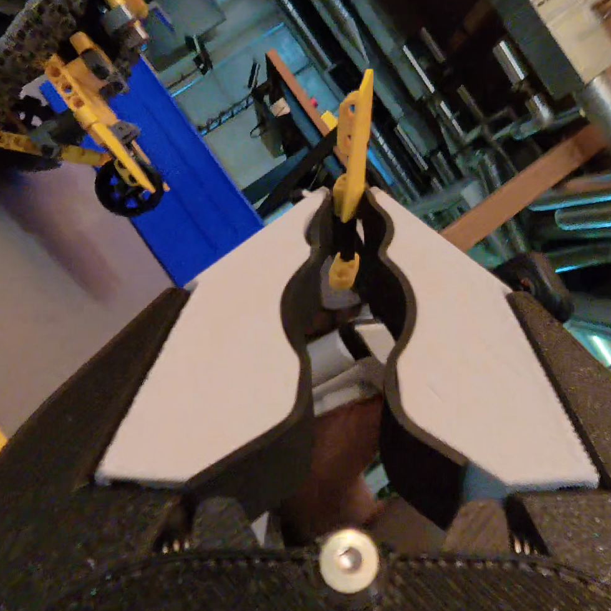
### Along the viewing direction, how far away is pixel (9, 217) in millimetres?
Roughly 276 mm

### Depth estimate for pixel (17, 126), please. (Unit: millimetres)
Roughly 260 mm

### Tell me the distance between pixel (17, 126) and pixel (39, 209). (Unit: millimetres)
Roughly 68 mm

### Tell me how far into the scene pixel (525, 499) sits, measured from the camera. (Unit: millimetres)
Roughly 63 mm

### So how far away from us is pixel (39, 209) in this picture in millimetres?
Roughly 318 mm

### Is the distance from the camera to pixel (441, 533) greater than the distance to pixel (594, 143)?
No

